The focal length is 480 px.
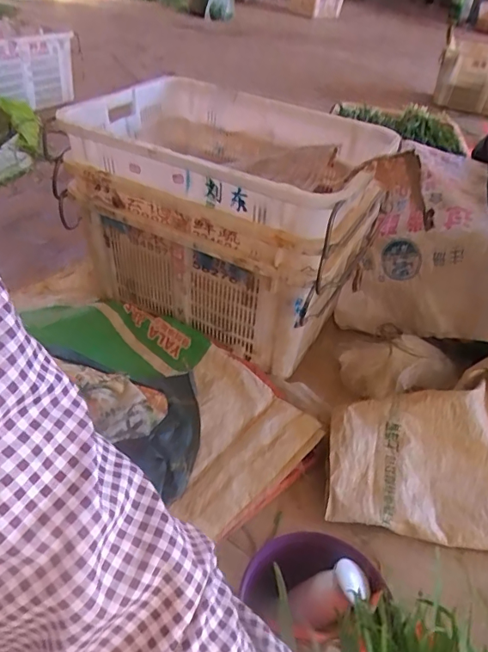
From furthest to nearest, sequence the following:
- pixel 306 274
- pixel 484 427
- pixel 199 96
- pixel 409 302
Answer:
1. pixel 409 302
2. pixel 199 96
3. pixel 484 427
4. pixel 306 274

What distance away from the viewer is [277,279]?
96.6 cm

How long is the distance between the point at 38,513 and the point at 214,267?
0.826 meters

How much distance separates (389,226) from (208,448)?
0.763m

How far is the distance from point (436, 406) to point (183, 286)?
621 millimetres

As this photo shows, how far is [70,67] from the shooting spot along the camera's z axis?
2226 mm

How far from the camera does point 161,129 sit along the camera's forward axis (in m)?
1.354

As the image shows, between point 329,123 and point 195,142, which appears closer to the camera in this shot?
point 329,123

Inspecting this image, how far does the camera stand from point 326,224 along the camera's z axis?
85.2 cm

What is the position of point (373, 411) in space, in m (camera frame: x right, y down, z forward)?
(0.281, 0.186, 1.050)

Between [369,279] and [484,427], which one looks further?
[369,279]

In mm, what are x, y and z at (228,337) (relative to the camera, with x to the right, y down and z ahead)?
(-39, 28, 1175)

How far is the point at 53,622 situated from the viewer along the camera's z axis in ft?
0.795

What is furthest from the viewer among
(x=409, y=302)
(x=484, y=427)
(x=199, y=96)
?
(x=409, y=302)

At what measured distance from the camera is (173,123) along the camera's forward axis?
4.318 feet

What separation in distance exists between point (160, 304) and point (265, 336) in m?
0.287

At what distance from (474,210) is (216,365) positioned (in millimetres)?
801

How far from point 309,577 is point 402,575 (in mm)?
279

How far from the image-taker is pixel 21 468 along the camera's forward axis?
0.756 ft

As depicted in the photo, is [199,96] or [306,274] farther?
[199,96]

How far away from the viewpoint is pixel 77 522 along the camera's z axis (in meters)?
0.237

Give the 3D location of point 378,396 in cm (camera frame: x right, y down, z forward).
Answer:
(32.3, 17.0, 116.3)

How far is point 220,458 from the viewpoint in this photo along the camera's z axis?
3.348 feet
